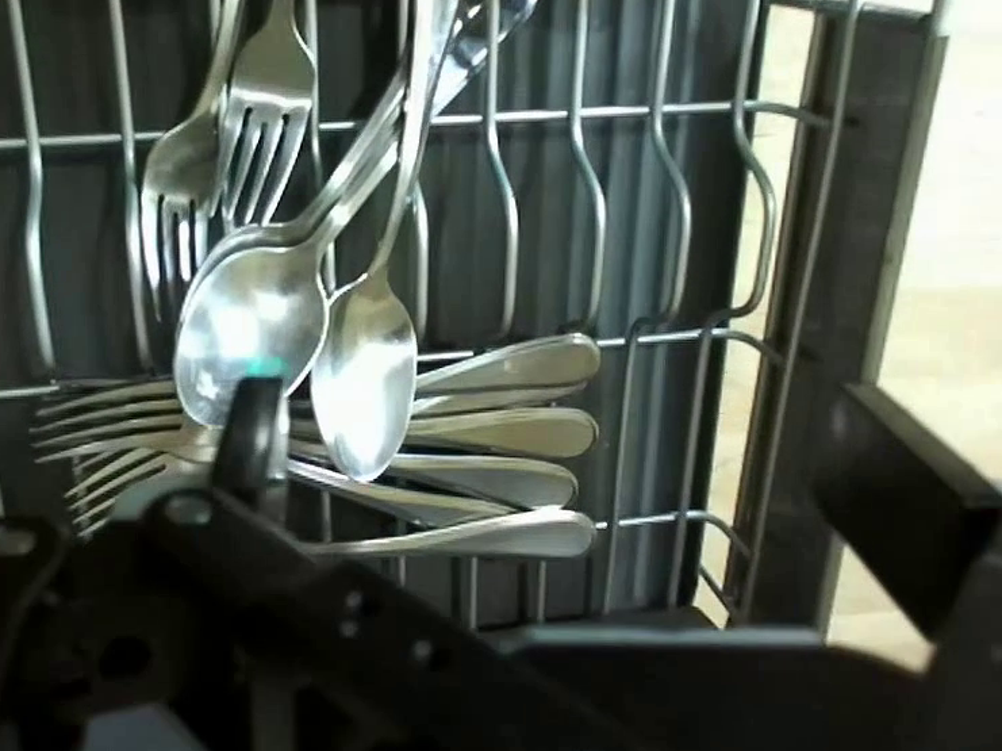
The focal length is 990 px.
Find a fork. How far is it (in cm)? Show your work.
Pixel: (265, 115)
Edges: (229, 88), (311, 106)
Size in the image = sqrt((311 - 229)^2 + (106 - 88)^2) = 84 px
True size ≈ 2.7 cm
Distance = focal length * true size / size in the image = 990 * 2.7 / 84 = 31.8 cm
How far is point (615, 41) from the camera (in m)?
0.340
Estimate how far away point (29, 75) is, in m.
0.309
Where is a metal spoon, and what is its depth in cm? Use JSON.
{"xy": [361, 372], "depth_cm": 31.8}
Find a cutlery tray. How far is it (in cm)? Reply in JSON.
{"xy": [590, 179], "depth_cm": 35.1}
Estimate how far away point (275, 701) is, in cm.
9.6
